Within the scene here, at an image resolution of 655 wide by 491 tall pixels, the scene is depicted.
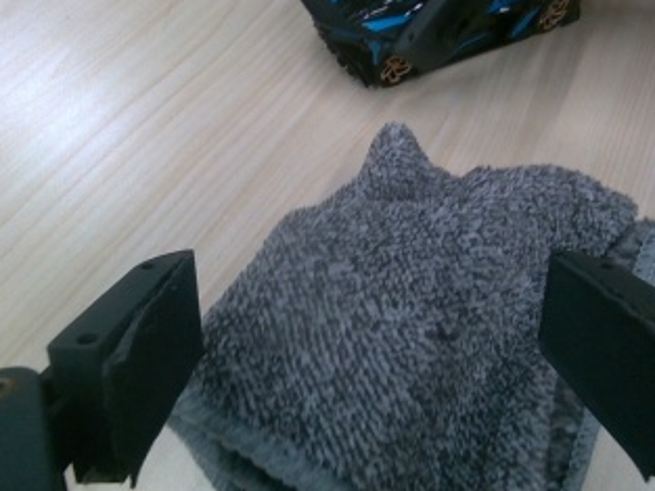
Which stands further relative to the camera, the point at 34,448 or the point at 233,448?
the point at 233,448

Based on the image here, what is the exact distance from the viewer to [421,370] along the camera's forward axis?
11.3 cm

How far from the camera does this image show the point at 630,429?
70 mm

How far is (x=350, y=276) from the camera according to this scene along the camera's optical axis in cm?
12.3

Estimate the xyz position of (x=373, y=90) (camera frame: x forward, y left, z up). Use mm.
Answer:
(223, -23, 76)

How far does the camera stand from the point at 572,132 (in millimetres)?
206

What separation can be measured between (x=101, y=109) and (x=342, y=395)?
0.624 ft

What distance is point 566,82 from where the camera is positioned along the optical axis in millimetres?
222

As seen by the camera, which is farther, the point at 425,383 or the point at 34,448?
the point at 425,383

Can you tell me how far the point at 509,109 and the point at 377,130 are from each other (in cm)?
6.4

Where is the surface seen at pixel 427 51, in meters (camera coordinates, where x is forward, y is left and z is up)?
(0.198, -0.044, 0.085)

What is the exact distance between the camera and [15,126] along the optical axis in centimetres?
21.8

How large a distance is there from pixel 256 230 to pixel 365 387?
0.093 m

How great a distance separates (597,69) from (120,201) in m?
0.237

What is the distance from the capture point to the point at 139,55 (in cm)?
24.1

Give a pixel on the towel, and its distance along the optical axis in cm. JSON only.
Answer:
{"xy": [427, 299], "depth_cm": 11.9}

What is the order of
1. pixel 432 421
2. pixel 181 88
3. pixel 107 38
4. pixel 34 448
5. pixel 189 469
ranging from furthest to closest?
pixel 107 38 > pixel 181 88 > pixel 189 469 > pixel 432 421 > pixel 34 448

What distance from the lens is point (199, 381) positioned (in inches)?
4.52
